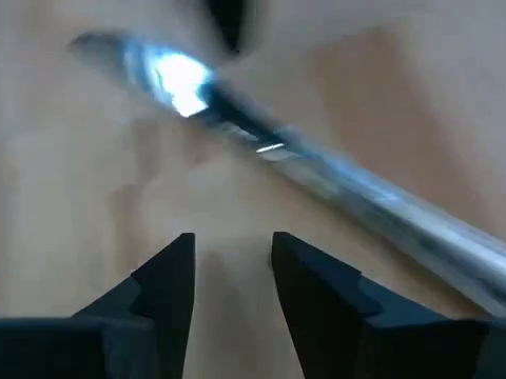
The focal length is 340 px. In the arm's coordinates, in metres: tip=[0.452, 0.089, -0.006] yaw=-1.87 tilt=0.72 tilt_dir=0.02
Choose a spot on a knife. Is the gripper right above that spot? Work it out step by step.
Knife: at (494, 273)
Spot straight below the gripper: (241, 250)
Offset right in the picture ≈ 0.070 m
Offset up in the picture ≈ -0.009 m
Picture right, in the arm's axes = (cos(yaw), sin(yaw)) = (cos(-1.87), sin(-1.87)) = (-0.295, -0.956)
Picture up, in the arm's axes = (-sin(yaw), cos(yaw)) = (0.956, -0.295)
Move = offset right * picture right + offset up * picture up = 0.070 * (-0.295, -0.956) + (-0.009) * (0.956, -0.295) = (-0.029, -0.064) m
Target = tip + move = (0.452, 0.089) + (-0.029, -0.064) = (0.423, 0.025) m
Distance to move = sqrt((-0.029)^2 + (-0.064)^2) = 0.070 m
Lined up (within 0.02 m)? 0.070 >= 0.02, so no
